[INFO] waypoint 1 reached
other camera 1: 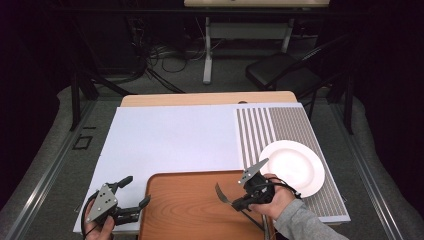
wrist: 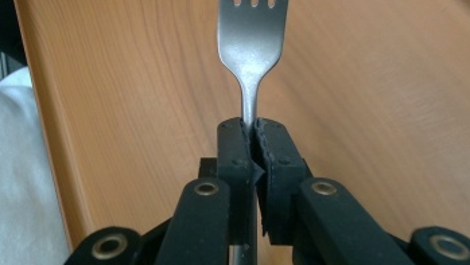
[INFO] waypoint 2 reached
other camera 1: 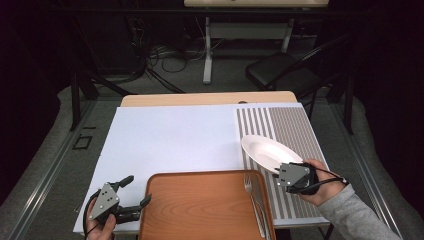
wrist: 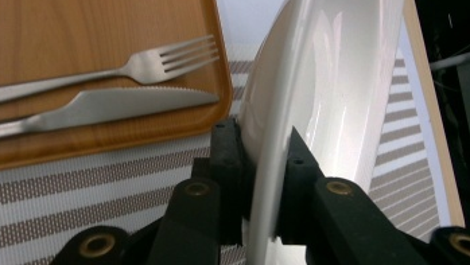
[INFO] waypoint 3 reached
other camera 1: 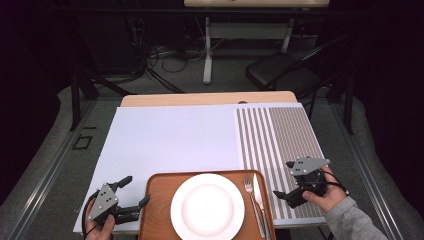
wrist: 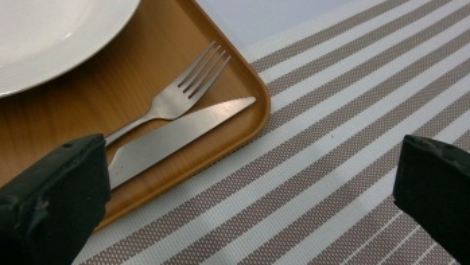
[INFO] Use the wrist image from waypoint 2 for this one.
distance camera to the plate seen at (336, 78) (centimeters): 17
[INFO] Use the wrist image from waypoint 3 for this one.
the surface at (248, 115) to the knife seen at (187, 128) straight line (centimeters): 4
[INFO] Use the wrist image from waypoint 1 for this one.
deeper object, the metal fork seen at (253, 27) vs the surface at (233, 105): surface at (233, 105)
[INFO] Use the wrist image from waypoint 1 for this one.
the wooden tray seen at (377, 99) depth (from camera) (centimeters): 16
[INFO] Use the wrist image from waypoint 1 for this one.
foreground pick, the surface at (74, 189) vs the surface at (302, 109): surface at (302, 109)
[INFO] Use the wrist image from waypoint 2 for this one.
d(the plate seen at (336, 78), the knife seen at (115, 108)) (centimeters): 14
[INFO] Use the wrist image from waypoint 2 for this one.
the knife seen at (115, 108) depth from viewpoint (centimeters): 18
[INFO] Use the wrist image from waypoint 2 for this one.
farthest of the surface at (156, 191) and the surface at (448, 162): surface at (448, 162)
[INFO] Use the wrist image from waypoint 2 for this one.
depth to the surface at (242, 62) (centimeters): 25
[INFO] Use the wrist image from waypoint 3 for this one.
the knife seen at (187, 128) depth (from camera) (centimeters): 19
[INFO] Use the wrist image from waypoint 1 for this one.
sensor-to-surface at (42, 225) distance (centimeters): 17
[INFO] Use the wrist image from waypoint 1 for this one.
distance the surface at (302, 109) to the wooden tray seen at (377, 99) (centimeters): 4
